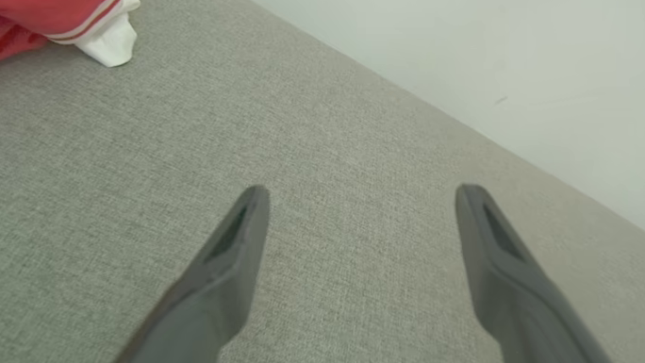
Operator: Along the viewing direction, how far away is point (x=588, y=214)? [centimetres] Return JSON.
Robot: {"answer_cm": 45.3}
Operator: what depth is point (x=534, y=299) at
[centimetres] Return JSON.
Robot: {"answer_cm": 7.3}
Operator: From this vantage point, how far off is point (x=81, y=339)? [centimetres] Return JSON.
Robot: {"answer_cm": 16.4}
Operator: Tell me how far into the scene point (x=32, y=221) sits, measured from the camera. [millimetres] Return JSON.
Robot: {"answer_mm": 182}
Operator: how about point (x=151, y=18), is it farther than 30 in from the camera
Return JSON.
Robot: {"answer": false}
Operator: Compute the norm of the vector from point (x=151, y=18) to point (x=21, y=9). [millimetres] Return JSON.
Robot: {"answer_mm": 125}
